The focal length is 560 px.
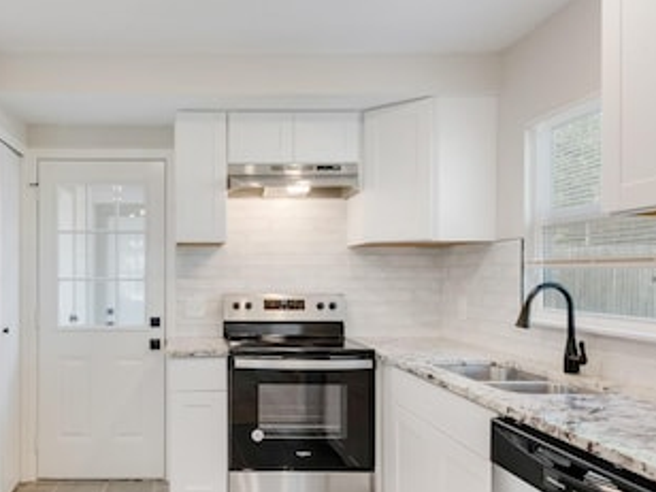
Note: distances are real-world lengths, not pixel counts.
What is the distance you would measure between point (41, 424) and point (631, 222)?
10.4ft

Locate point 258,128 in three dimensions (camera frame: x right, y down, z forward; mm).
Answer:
(-420, -654, 3194)

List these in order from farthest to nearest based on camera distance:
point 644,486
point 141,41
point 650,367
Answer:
point 141,41 → point 650,367 → point 644,486

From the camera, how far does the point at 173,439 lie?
279 centimetres

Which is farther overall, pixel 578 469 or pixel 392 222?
pixel 392 222

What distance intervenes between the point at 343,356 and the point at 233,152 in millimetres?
1276

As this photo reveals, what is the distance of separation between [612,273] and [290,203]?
174 cm

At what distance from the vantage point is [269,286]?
11.5 feet

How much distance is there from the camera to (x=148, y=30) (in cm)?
252

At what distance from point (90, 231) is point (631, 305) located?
2.74 meters

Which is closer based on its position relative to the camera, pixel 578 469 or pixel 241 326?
pixel 578 469

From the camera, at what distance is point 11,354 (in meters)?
2.89

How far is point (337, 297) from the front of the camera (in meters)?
3.52

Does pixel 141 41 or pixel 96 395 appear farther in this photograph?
pixel 96 395

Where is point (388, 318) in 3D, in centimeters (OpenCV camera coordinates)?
(33, 46, 363)

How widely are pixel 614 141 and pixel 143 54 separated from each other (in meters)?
2.05

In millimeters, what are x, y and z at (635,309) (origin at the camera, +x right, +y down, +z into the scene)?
(1067, 246, 2368)

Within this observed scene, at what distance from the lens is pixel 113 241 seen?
3334 millimetres

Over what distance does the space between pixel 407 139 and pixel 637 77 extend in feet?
4.92

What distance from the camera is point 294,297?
346 cm

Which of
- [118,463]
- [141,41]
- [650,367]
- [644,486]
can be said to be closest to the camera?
[644,486]

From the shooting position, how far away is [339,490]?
2917 mm

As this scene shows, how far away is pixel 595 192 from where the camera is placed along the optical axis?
2.66 m
